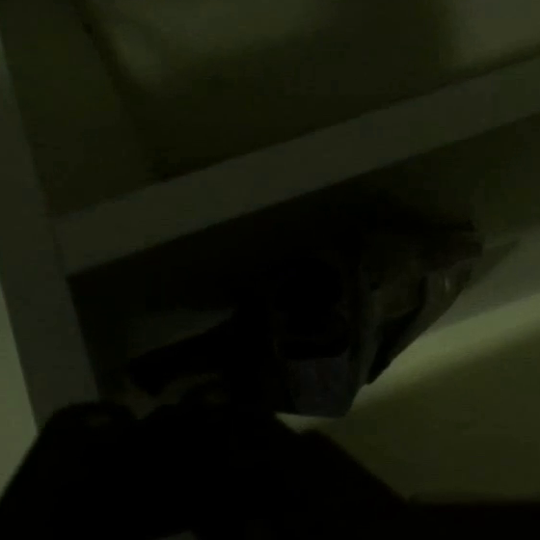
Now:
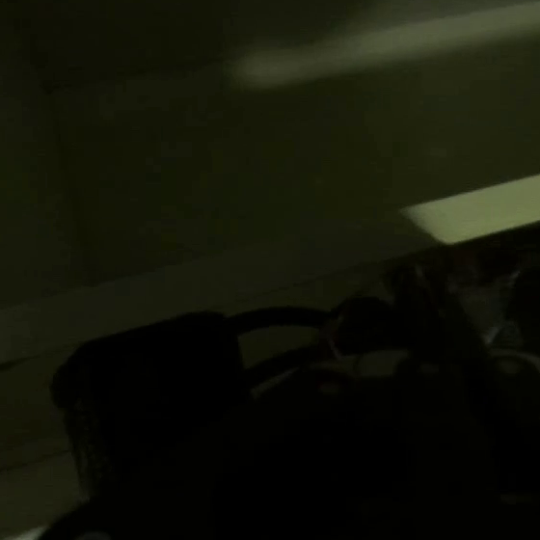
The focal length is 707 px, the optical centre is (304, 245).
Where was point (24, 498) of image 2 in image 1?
out of view
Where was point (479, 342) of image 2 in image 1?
on the gripper
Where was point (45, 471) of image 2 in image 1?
out of view
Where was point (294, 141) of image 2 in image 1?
[508, 419]
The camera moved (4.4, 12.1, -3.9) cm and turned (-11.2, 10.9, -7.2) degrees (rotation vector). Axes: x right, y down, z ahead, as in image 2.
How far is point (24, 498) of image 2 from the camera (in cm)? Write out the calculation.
In image 1: out of view, so can't triangulate
Depth: about 36.7 cm
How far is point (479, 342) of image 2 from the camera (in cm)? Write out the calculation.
In image 1: it moves with the camera, so can't triangulate
Depth: about 14.1 cm
